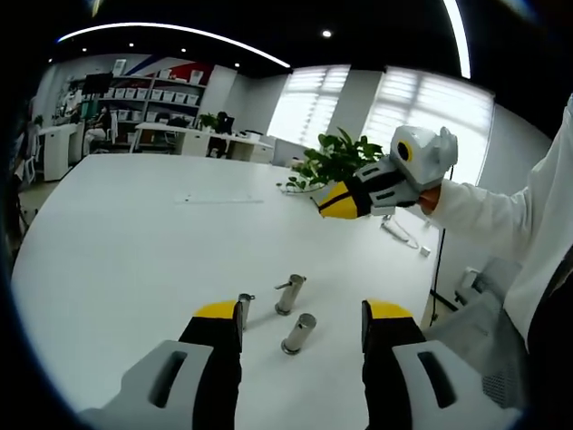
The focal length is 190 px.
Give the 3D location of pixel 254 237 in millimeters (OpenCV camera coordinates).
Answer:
(-72, 49, 426)

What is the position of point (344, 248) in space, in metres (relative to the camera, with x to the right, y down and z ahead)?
(0.159, 0.091, 0.510)

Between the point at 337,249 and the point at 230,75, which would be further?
the point at 230,75

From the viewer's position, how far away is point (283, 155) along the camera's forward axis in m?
1.73

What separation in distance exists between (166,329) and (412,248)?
866 mm

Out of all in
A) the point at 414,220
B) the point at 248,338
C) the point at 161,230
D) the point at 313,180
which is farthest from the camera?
the point at 414,220

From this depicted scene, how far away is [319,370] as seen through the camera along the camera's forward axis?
0.18 meters

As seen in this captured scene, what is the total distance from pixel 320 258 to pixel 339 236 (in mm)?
174

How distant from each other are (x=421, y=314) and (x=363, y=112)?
2.87 metres

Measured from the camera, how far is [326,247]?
0.48 m

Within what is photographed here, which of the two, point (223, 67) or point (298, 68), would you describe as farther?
point (223, 67)

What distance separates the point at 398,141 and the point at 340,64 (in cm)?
384.9

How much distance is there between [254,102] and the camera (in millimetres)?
4687

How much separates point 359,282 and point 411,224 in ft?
3.46

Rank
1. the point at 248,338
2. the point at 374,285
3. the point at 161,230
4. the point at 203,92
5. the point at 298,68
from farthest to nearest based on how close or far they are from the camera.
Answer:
1. the point at 203,92
2. the point at 298,68
3. the point at 374,285
4. the point at 161,230
5. the point at 248,338

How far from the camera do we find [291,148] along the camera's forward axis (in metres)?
1.77

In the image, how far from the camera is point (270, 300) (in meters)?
0.27

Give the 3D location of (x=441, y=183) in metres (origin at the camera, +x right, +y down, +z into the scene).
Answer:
(0.215, -0.046, 0.201)

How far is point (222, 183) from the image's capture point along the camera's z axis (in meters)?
0.68

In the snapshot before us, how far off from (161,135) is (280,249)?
15.676ft

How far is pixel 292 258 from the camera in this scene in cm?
39.6

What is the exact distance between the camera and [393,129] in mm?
2148

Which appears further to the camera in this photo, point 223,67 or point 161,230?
point 223,67
